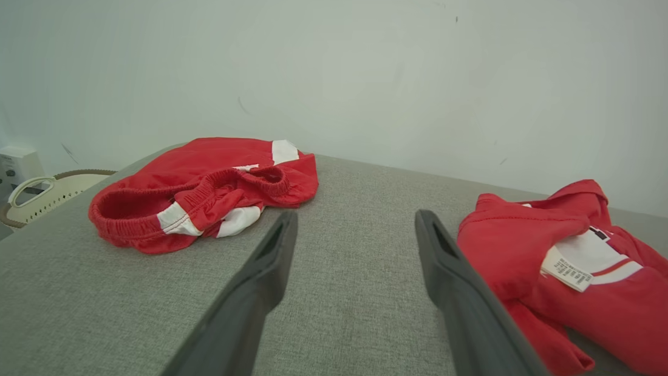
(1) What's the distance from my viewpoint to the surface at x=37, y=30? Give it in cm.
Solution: 60.1 centimeters
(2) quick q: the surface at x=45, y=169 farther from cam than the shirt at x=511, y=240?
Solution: yes
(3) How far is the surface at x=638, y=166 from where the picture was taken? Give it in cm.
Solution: 56.0 centimeters
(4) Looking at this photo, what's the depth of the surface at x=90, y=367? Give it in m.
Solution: 0.172 meters
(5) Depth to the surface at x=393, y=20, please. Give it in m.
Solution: 0.518 meters
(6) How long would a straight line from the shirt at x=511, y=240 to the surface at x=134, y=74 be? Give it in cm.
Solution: 72.8 centimeters
